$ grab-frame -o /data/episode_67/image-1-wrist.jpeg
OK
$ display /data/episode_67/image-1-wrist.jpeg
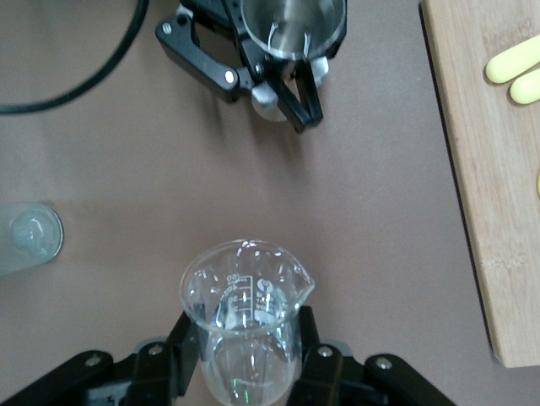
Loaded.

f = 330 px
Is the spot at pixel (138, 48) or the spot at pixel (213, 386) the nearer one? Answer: Between the spot at pixel (138, 48) and the spot at pixel (213, 386), the lens is nearest to the spot at pixel (213, 386).
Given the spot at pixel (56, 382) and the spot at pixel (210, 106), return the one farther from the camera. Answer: Looking at the spot at pixel (56, 382) and the spot at pixel (210, 106), the one further back is the spot at pixel (210, 106).
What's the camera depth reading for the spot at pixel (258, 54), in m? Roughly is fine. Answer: Along the camera's viewing axis, the spot at pixel (258, 54) is 0.18 m out.
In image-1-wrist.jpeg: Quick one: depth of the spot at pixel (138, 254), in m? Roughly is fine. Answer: The camera sees the spot at pixel (138, 254) at a depth of 0.35 m.
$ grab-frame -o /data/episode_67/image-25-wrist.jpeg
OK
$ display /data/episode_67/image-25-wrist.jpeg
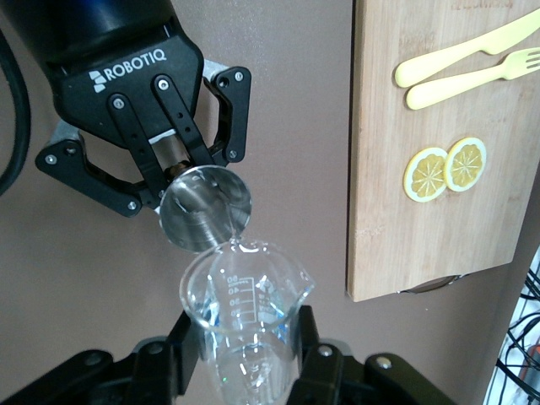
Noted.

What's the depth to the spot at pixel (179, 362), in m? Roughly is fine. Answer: From the lens, the spot at pixel (179, 362) is about 0.12 m away.
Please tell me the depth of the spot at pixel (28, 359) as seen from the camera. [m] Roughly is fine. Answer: The spot at pixel (28, 359) is at a depth of 0.31 m.
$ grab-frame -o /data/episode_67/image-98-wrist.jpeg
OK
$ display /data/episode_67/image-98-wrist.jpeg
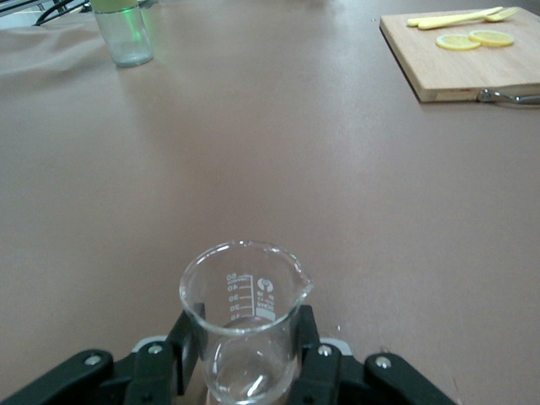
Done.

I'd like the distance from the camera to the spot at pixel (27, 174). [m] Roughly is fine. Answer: From the lens, the spot at pixel (27, 174) is about 0.33 m away.
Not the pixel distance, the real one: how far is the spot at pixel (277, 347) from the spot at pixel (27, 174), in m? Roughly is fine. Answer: The 3D distance between the spot at pixel (277, 347) and the spot at pixel (27, 174) comes to 0.33 m.
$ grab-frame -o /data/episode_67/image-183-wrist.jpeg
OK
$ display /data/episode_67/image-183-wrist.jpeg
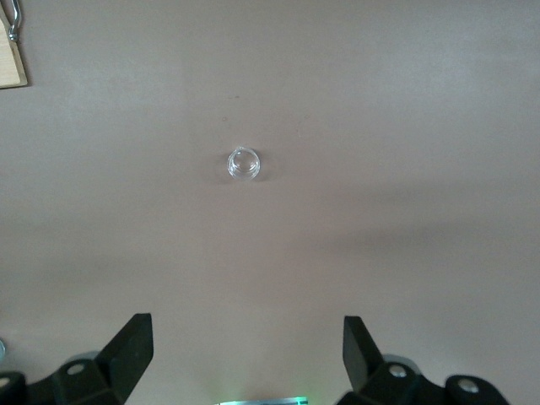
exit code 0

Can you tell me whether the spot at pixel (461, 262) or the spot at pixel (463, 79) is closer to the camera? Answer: The spot at pixel (461, 262) and the spot at pixel (463, 79) differ in depth, and the closer of them is the spot at pixel (463, 79).
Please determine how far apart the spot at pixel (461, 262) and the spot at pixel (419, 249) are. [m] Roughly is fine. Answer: Taking depth into account, the spot at pixel (461, 262) and the spot at pixel (419, 249) are 0.09 m apart.
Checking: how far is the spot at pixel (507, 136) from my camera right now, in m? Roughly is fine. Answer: The camera is separated from the spot at pixel (507, 136) by 0.55 m.
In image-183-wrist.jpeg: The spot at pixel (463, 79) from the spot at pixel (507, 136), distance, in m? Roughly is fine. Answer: The real-world distance between the spot at pixel (463, 79) and the spot at pixel (507, 136) is approximately 0.13 m.
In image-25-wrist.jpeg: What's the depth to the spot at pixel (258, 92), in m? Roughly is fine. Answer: Seen from the camera, the spot at pixel (258, 92) lies at a depth of 0.28 m.
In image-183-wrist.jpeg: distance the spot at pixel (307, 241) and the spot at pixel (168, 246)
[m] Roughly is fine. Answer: The vector from the spot at pixel (307, 241) to the spot at pixel (168, 246) has a length of 0.24 m.
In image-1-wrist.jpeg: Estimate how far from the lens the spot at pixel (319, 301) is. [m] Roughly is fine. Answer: The camera sees the spot at pixel (319, 301) at a depth of 0.32 m.
